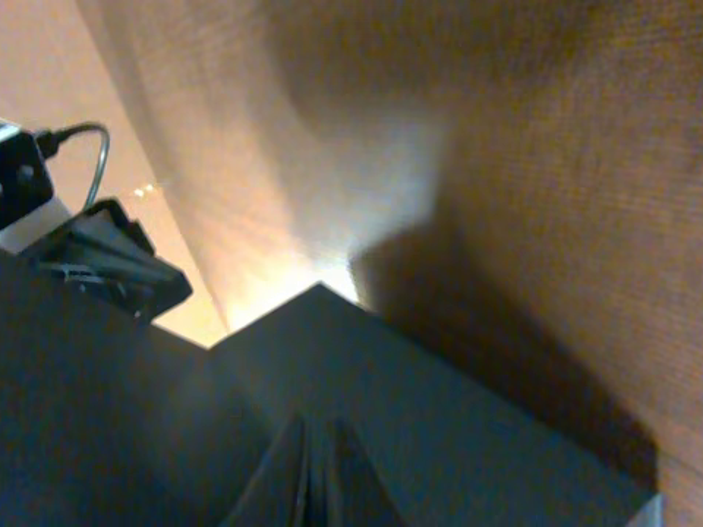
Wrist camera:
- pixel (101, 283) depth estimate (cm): 24
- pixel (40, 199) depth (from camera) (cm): 25
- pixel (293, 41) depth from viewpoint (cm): 23
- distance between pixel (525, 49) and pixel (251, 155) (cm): 26
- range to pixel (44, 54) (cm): 77
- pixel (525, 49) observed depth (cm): 13
